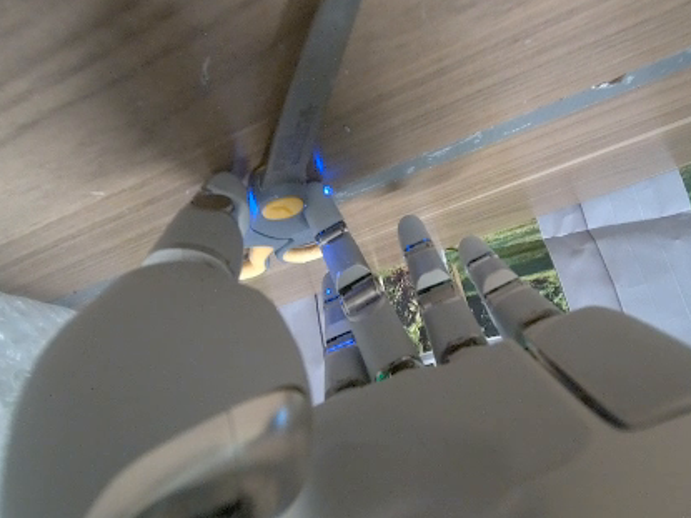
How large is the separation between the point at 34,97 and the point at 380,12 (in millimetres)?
83

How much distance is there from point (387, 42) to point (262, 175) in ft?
0.190

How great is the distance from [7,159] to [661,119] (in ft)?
1.034

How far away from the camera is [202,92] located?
101 mm

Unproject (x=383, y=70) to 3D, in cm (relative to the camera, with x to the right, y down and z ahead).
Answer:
(1.2, -5.2, 11.4)

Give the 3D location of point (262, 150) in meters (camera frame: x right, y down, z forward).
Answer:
(-0.029, -0.035, 0.134)

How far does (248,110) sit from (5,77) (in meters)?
0.053

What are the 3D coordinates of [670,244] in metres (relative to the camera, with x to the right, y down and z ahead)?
(0.348, -0.014, 0.388)

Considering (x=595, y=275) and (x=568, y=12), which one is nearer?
(x=568, y=12)

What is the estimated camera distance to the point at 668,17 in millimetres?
130

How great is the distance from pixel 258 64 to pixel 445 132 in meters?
0.091

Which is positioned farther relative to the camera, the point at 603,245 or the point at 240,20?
the point at 603,245

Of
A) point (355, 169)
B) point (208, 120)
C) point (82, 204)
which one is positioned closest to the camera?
point (208, 120)

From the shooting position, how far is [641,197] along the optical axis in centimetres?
40.7

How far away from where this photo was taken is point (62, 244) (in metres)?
0.155

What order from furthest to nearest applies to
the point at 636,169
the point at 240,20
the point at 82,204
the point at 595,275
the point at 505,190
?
the point at 595,275 > the point at 636,169 > the point at 505,190 > the point at 82,204 > the point at 240,20

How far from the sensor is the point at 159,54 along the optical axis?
3.41 inches

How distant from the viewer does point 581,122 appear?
0.194 m

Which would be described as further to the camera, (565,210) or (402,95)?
(565,210)

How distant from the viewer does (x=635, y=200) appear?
40.9 centimetres

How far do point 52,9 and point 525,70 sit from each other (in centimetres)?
13.6

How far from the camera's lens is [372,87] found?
11.9 cm

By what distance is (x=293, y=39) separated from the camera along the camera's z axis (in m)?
0.094
